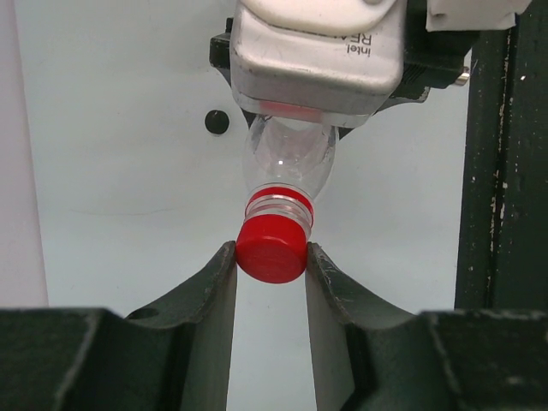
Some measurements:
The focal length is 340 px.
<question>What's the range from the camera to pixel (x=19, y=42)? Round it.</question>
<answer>roughly 0.58 meters</answer>
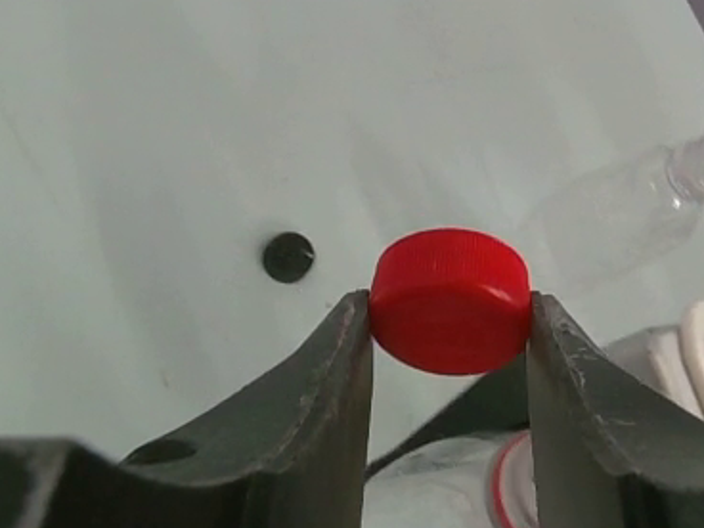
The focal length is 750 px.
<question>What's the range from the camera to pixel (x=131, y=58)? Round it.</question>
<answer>roughly 0.48 meters</answer>
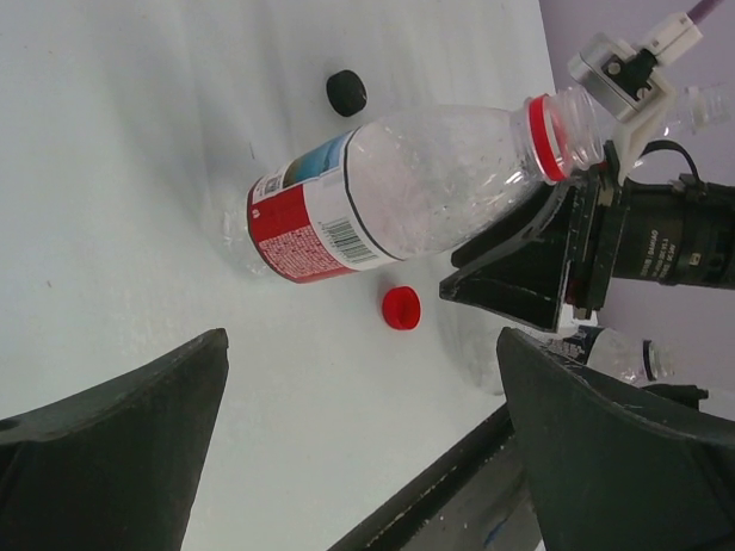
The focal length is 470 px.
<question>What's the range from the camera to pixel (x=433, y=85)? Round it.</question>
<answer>roughly 0.44 meters</answer>
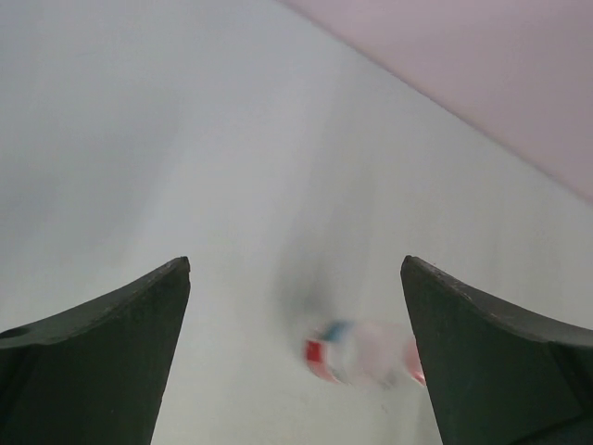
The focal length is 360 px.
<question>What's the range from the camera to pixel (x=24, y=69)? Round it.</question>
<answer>roughly 0.34 meters</answer>
